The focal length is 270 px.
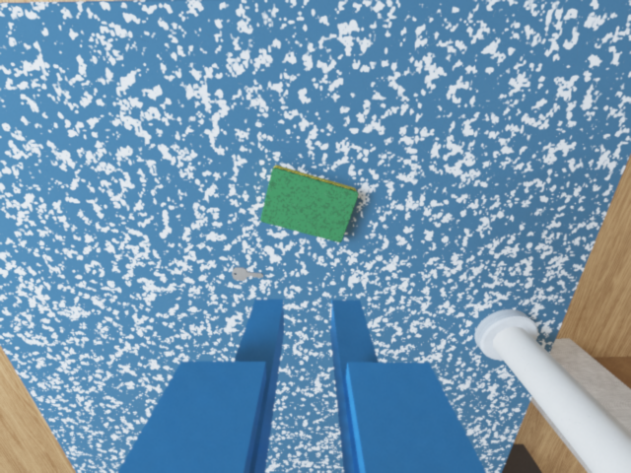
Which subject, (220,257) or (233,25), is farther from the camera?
(220,257)

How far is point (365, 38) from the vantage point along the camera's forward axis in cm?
29.7

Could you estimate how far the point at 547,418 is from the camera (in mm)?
1095

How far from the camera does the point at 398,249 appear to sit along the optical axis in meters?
0.395

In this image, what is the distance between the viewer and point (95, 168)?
0.345 meters

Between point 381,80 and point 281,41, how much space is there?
0.117 meters

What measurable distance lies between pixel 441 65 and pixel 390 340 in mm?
396

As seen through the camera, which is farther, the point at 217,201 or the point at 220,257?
the point at 220,257

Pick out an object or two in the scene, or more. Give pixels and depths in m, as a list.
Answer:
- key (244, 274): 0.402 m
- sponge (308, 204): 0.340 m

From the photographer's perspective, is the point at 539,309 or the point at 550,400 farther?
the point at 539,309

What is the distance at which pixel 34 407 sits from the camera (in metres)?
1.523

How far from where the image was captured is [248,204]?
14.39 inches

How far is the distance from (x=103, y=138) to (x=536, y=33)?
19.97 inches

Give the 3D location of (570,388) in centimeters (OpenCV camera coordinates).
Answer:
(30.1, 18.0, 32.5)

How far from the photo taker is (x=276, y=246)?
0.390m

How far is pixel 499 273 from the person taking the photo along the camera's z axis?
0.413 meters

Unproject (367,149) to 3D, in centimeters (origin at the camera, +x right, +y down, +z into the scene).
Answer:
(6.4, -10.8, 34.1)

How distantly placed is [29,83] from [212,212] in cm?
23.7
